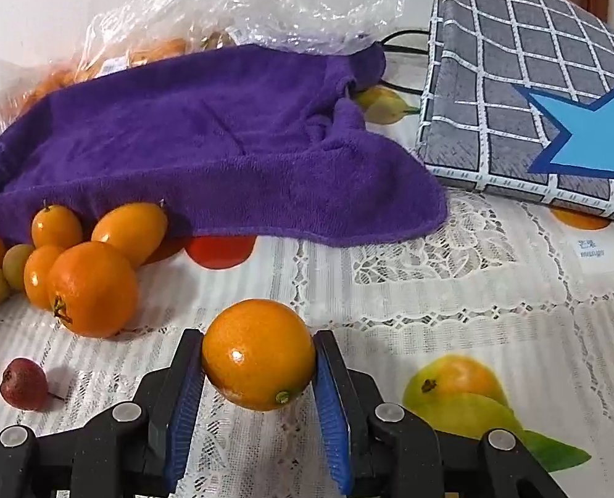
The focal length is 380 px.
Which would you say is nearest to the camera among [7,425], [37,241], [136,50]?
[7,425]

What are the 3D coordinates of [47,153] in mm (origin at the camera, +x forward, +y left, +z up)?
(293, 245, 93)

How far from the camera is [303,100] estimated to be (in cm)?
27.3

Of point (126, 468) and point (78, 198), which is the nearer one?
point (126, 468)

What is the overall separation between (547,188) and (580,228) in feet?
0.098

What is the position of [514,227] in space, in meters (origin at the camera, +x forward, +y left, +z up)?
(0.170, -0.104, 0.010)

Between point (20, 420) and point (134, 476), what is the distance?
4.62 inches

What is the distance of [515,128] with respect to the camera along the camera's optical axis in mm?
198

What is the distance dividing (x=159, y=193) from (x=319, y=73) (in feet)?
0.553

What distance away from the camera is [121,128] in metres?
0.297

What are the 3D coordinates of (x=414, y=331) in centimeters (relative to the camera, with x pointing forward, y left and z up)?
(14.2, -4.2, -3.2)

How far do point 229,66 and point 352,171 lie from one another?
222mm

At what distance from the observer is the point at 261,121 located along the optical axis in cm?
26.4

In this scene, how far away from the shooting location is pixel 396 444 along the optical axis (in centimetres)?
6.9

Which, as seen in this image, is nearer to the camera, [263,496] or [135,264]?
[263,496]

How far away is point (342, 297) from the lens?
15.9 centimetres

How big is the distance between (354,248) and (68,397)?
14.7cm

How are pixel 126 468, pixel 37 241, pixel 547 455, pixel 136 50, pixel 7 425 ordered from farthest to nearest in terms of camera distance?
1. pixel 136 50
2. pixel 37 241
3. pixel 7 425
4. pixel 547 455
5. pixel 126 468

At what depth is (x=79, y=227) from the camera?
187 mm

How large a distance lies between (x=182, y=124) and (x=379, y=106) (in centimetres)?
15.5

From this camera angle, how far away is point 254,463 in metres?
0.112

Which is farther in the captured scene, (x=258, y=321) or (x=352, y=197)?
(x=352, y=197)

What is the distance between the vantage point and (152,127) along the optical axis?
0.937ft
